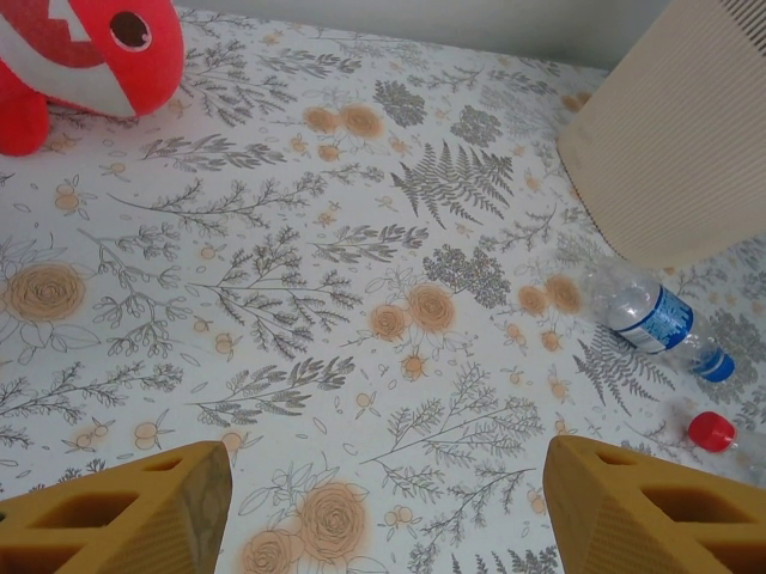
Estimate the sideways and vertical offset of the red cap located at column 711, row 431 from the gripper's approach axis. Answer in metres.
right by 0.278, down by 0.208

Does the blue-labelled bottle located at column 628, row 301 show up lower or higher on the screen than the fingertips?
higher

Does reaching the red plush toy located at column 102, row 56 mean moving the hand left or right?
left

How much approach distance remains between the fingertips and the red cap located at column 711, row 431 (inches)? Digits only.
9.4

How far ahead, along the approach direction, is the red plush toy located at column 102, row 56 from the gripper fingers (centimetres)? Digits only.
25.0

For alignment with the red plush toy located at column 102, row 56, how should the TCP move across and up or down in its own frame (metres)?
left by 0.175, up by 0.077

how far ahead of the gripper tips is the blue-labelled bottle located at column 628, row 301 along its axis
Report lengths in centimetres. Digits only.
29.7

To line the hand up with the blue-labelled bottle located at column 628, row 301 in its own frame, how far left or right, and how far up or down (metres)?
right by 0.214, down by 0.115

